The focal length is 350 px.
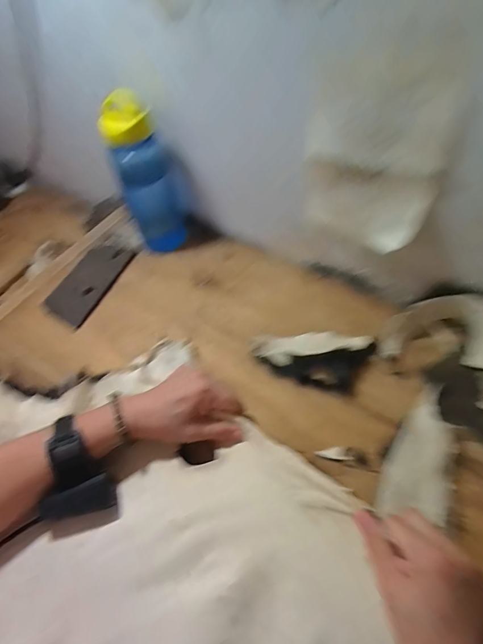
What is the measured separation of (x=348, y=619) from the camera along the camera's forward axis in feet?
0.93

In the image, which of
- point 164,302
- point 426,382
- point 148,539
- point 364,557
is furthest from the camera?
point 164,302

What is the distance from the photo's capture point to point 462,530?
0.33 m

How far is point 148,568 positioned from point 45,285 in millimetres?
449

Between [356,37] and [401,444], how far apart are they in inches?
15.64

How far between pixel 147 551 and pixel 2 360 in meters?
0.35

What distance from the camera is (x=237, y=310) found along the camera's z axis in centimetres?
52.4

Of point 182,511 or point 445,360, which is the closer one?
point 182,511

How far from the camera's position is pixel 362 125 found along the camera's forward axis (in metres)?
0.35

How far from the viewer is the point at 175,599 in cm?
31.2

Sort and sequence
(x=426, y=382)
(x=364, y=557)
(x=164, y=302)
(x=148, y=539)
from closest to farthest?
(x=364, y=557) < (x=148, y=539) < (x=426, y=382) < (x=164, y=302)

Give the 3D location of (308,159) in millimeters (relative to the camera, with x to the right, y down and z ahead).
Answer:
(78, -189, 402)

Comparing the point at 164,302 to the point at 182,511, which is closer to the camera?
the point at 182,511

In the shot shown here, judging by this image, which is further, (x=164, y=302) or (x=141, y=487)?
(x=164, y=302)

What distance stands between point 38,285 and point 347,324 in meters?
0.50

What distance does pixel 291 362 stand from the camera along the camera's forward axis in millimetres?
451

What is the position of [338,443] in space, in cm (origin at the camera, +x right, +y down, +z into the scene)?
(11.1, 13.9, 39.5)

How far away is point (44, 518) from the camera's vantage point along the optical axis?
356mm

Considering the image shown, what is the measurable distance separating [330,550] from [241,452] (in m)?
0.12

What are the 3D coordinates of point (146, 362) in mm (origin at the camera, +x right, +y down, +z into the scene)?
(-129, 54, 471)

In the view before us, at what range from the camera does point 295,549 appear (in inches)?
12.57

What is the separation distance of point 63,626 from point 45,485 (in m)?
0.12

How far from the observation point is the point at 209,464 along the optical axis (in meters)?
0.38
